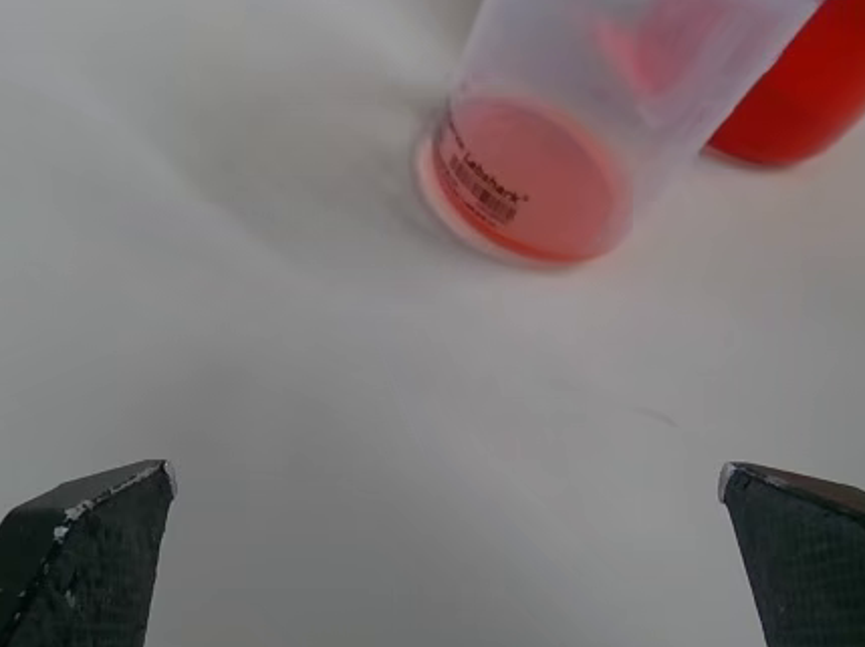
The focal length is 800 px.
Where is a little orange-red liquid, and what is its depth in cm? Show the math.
Position in the image: (525, 176)
Endpoints: (434, 136), (624, 225)
Size in pixels = sqrt((624 - 434)^2 + (225 - 136)^2) = 210 px
Physical size: about 5.6 cm
Depth = focal length * physical size / size in pixels = 800 * 5.6 / 210 = 21.3 cm
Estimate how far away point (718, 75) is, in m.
0.17
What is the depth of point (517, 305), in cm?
21.1
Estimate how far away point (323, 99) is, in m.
0.23
